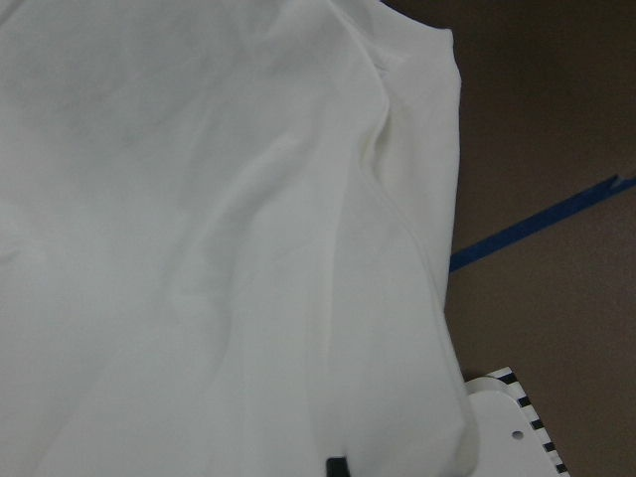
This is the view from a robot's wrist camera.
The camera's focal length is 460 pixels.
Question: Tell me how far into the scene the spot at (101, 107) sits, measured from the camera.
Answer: 11.1 in

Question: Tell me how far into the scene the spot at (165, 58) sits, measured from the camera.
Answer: 10.5 in

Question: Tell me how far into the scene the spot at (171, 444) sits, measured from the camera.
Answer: 10.8 in

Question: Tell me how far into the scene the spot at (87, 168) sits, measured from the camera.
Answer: 11.6 in

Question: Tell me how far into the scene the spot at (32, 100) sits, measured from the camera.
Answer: 11.4 in

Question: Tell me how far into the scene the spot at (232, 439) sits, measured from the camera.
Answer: 10.7 in

